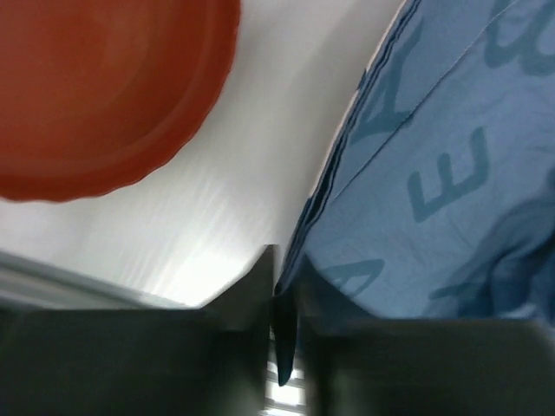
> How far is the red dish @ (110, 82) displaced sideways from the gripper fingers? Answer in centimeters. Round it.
8 centimeters left
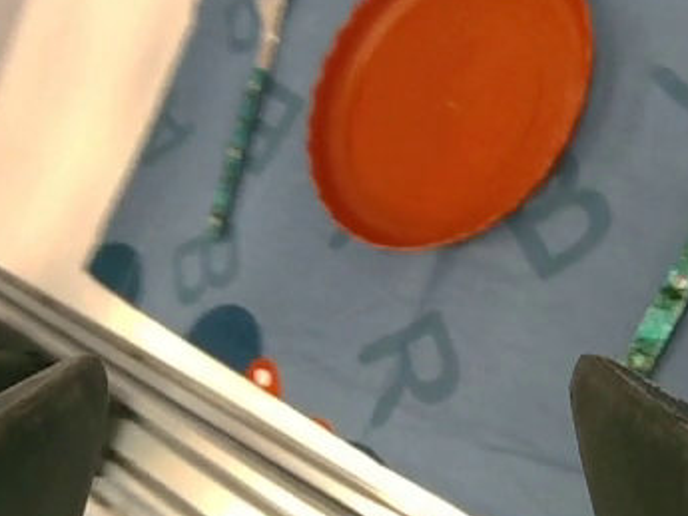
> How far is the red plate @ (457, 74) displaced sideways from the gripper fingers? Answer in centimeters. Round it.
6 centimeters right
